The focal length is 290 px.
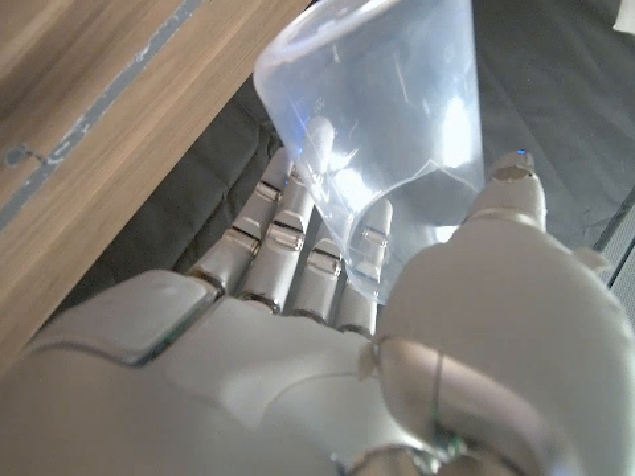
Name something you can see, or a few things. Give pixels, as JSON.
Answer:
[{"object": "measuring cup", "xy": [385, 119]}]

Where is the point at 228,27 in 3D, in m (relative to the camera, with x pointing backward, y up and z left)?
(-0.290, 0.185, 0.084)

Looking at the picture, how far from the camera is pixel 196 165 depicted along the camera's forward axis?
1.512ft

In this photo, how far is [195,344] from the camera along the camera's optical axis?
0.215 ft

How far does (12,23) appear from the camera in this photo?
0.12 m

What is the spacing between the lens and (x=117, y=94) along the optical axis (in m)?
0.21

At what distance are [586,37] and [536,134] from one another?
0.23 meters

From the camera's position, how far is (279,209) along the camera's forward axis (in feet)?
0.40

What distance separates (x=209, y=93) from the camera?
0.37 m

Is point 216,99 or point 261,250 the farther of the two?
point 216,99

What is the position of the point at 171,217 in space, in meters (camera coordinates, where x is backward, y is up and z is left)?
(-0.460, 0.028, 0.221)

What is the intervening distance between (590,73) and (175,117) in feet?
2.81

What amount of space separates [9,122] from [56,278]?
0.27 meters

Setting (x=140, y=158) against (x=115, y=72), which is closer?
(x=115, y=72)

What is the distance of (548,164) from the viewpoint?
2.101 ft

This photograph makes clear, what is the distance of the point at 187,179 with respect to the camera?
0.46 metres

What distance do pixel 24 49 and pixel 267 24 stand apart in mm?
306

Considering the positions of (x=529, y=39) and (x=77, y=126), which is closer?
(x=77, y=126)
